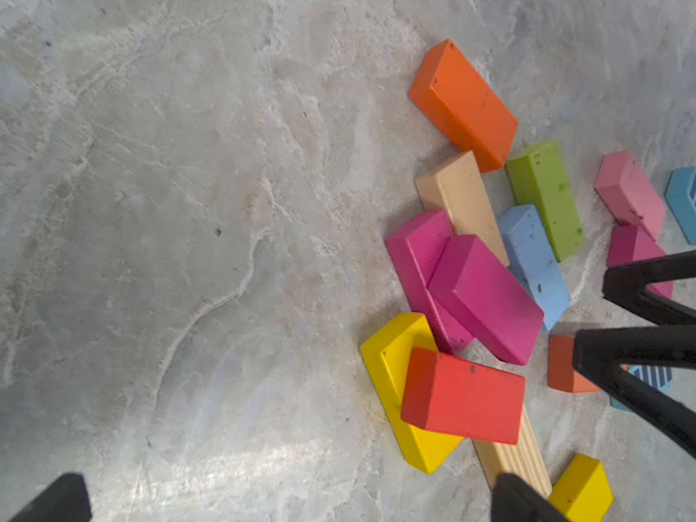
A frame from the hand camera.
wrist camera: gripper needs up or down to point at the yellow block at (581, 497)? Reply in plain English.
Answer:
To be aimed dead at the yellow block at (581, 497), I should move in my camera view down.
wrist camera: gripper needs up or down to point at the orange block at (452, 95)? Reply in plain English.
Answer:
To be aimed dead at the orange block at (452, 95), I should move in my camera view up.
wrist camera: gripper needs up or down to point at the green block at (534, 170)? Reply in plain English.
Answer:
To be aimed dead at the green block at (534, 170), I should move in my camera view up.
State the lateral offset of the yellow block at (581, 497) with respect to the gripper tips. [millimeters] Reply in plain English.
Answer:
The left/right gap between the gripper fingers and the yellow block at (581, 497) measures 167 mm right.
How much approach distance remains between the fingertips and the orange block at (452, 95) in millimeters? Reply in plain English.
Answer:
Ignoring sideways offset, the orange block at (452, 95) is ahead of the fingertips along the approach axis by 153 mm.
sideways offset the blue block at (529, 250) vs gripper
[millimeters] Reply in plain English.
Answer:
The left/right displacement of the blue block at (529, 250) relative to the tool tip is 128 mm right.
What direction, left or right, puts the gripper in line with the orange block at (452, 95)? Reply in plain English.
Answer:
In the photo, the orange block at (452, 95) is found to the right of the gripper.
